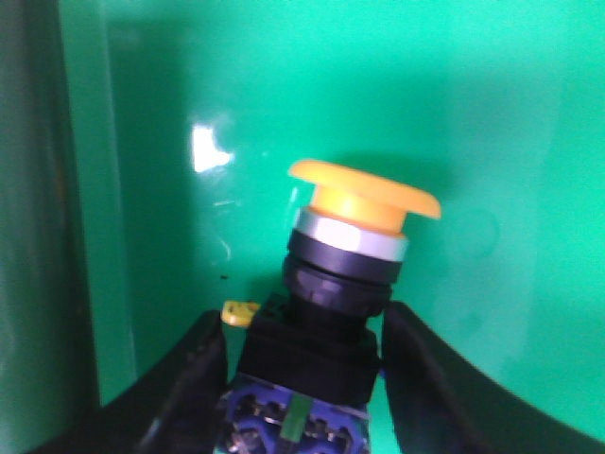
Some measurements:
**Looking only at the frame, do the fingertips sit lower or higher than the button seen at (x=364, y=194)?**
lower

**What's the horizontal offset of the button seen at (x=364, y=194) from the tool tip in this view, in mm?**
11 millimeters to the right

